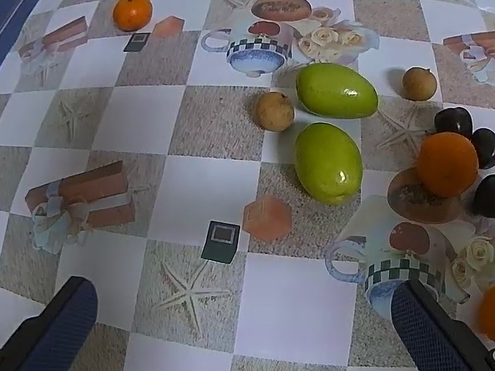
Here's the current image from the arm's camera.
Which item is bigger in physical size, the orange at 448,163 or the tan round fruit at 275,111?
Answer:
The orange
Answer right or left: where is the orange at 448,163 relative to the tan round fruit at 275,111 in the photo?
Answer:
Right
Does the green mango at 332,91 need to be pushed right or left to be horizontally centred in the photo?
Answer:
Left
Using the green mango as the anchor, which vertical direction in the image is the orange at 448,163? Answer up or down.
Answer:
Down
